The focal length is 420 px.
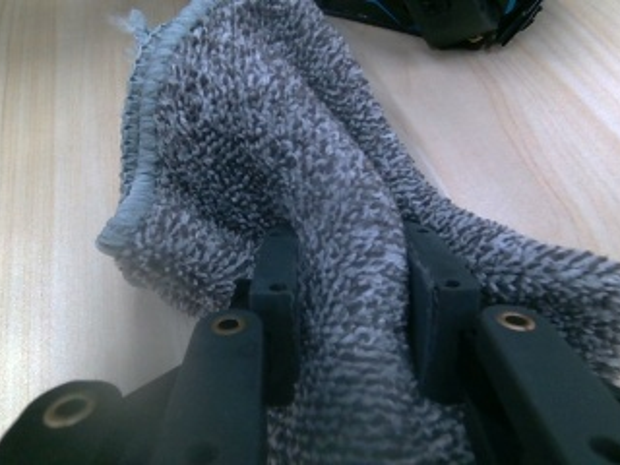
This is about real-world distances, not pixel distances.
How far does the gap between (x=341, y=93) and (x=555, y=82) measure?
8.9cm

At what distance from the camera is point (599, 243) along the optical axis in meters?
0.117

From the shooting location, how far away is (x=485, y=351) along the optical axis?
65mm

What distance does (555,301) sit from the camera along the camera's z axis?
0.083 metres

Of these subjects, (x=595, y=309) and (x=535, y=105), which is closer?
(x=595, y=309)

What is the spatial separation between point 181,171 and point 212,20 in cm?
3.9

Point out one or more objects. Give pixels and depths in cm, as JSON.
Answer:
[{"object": "grey terry cloth", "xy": [287, 163], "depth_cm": 9.5}]

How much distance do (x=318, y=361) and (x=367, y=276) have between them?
0.061ft

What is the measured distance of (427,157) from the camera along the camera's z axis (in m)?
0.139

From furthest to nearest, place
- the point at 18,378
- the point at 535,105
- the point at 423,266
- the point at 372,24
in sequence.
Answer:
the point at 372,24 > the point at 535,105 > the point at 18,378 > the point at 423,266

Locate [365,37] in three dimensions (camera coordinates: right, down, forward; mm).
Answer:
(23, -81, 174)

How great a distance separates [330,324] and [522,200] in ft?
0.266

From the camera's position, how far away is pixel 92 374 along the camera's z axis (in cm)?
11.2

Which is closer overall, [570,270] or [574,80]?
[570,270]

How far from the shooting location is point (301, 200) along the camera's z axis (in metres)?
0.093

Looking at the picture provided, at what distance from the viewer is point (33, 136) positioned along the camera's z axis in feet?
0.538

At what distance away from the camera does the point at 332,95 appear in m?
0.115

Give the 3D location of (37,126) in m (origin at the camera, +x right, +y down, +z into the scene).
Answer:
(-0.108, -0.042, 0.166)
